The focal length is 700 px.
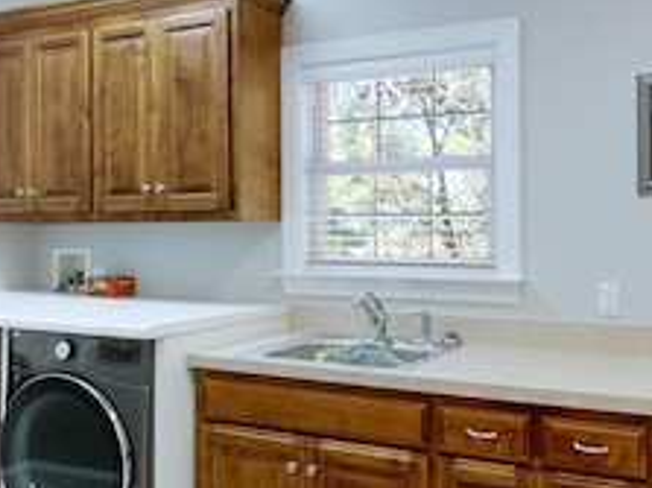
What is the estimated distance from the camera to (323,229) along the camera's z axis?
307cm

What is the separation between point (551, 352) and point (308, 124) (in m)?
1.40

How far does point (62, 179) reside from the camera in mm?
3360

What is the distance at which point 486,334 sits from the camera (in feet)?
8.57

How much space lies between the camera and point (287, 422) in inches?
91.3

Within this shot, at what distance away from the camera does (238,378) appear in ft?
7.98

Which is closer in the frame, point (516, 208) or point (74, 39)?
point (516, 208)

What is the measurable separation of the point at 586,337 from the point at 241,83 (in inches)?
64.6

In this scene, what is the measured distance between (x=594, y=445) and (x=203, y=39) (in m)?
2.12

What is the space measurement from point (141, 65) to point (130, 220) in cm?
67

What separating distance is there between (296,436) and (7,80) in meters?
2.29

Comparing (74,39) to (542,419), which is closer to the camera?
(542,419)

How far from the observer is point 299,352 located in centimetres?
271

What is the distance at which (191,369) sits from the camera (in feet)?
8.32

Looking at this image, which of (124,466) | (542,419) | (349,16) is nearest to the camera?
(542,419)

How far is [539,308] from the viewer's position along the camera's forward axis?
8.28ft

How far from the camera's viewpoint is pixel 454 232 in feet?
9.07

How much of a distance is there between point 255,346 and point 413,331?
60 centimetres

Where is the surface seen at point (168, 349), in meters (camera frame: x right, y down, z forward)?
(-0.50, 0.35, 2.45)

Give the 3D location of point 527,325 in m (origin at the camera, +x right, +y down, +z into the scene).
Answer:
(0.77, 0.30, 2.53)

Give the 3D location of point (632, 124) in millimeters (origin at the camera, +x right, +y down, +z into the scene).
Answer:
(1093, -421, 2340)

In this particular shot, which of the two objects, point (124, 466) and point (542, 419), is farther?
point (124, 466)

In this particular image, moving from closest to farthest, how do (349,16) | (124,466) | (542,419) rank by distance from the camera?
(542,419), (124,466), (349,16)
